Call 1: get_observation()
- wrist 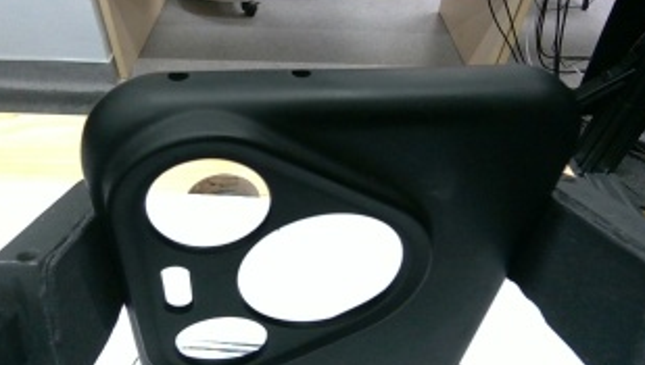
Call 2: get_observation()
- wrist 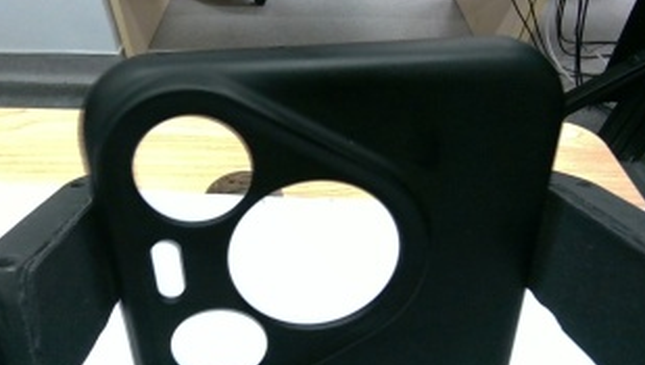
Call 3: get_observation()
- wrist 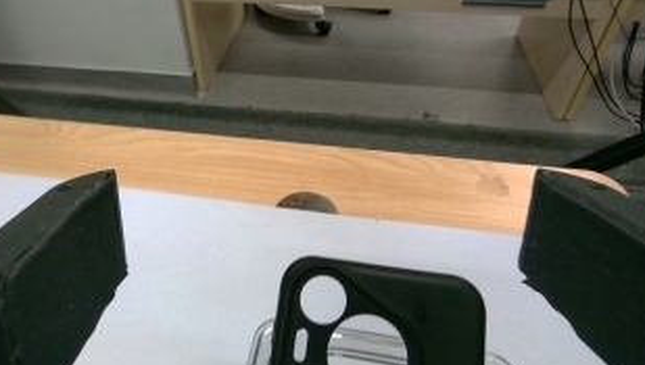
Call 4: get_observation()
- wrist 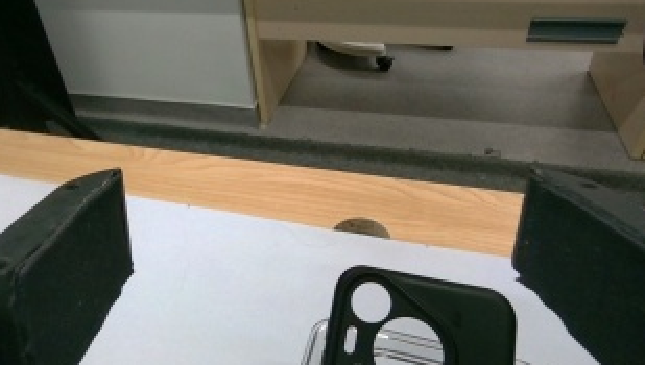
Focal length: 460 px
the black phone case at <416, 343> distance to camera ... 199 mm
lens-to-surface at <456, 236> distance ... 382 mm
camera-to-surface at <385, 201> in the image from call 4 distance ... 418 mm
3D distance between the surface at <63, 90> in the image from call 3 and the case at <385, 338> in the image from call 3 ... 1700 mm
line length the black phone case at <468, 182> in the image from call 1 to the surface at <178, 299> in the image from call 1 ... 55 mm
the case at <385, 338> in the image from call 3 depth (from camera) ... 176 mm
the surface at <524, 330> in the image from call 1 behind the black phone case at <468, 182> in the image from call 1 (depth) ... 152 mm
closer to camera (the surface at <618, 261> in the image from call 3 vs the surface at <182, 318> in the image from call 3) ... The surface at <618, 261> in the image from call 3
